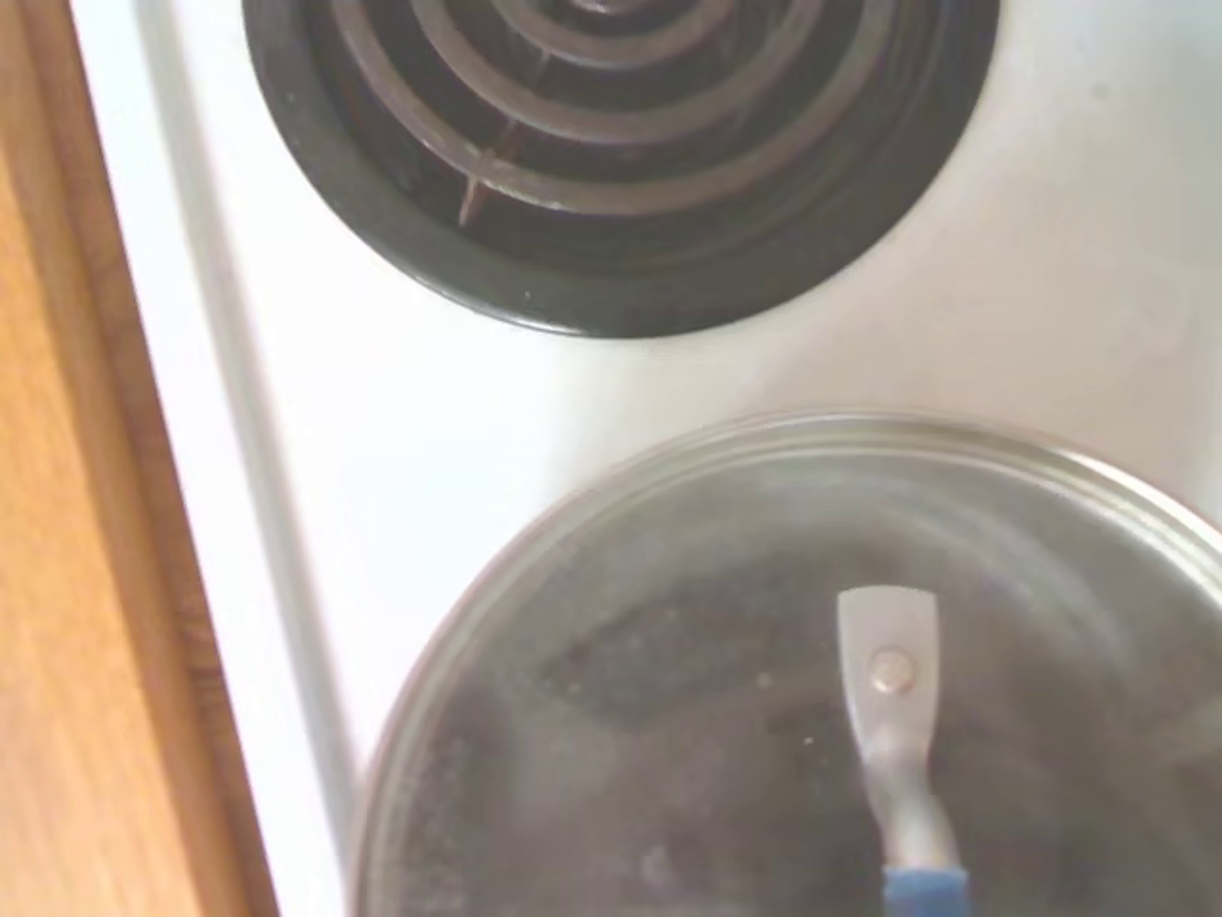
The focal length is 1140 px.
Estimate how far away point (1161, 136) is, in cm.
29.7
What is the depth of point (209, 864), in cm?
27.2
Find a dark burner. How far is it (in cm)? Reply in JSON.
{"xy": [587, 167], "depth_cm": 28.3}
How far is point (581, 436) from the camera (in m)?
0.290
